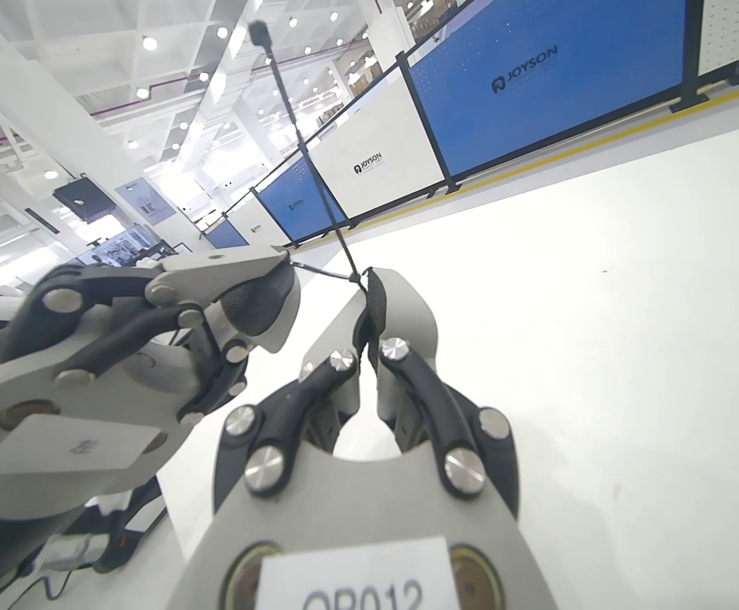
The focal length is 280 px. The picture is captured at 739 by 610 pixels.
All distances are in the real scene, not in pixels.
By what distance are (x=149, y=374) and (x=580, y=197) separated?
46.0 cm

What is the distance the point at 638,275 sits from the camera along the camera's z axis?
8.67 inches

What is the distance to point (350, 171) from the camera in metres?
2.853

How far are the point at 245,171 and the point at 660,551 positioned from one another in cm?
791.0

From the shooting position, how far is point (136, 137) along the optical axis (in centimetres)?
540.3

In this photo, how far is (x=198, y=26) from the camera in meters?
4.415

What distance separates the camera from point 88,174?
11.596 ft

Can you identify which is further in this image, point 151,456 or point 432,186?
point 432,186

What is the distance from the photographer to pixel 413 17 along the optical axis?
17.742 feet

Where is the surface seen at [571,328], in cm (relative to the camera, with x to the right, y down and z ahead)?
(16.3, 3.0, 21.6)

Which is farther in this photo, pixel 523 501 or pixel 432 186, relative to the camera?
pixel 432 186

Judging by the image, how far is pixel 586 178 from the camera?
36.5cm

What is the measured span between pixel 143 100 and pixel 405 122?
5.959 metres

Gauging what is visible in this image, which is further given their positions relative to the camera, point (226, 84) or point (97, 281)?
point (226, 84)

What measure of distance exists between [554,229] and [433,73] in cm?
224.7

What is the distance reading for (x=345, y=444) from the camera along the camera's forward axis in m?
0.243

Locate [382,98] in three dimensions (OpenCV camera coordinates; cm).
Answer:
(7.0, -163.8, 219.1)
